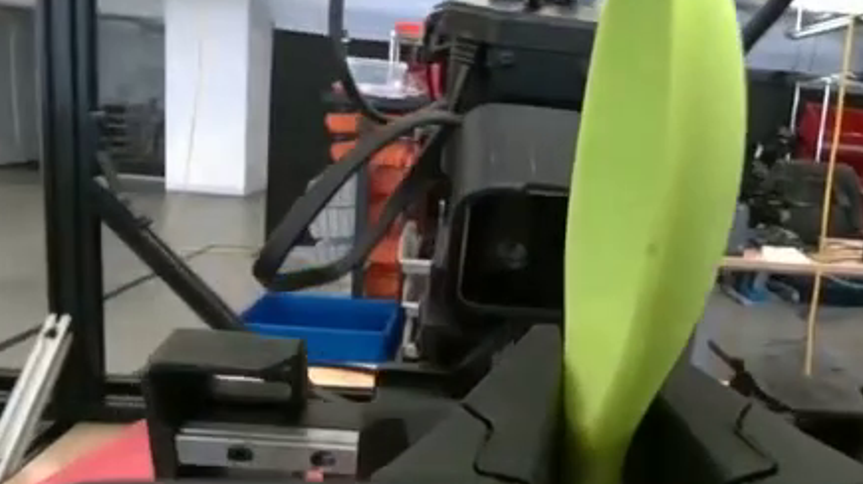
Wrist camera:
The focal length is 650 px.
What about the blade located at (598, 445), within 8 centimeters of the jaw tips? yep
